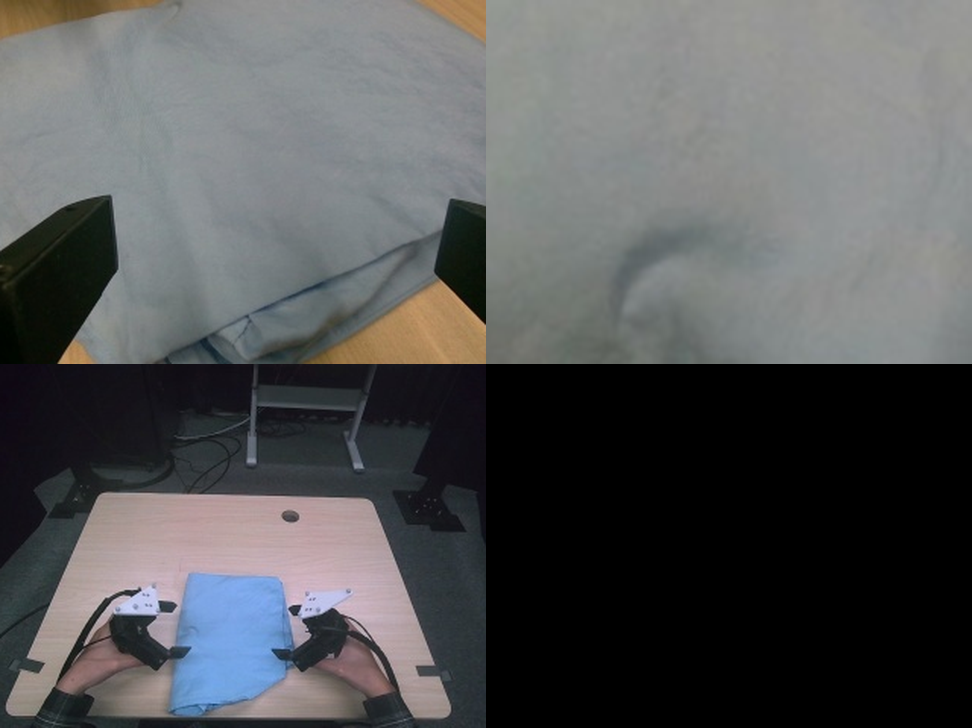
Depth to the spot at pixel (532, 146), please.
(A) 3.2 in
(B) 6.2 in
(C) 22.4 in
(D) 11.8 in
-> (B)
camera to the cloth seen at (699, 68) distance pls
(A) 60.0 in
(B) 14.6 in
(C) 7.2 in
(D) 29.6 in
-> (C)
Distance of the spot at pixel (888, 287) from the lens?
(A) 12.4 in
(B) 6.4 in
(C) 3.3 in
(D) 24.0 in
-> (B)
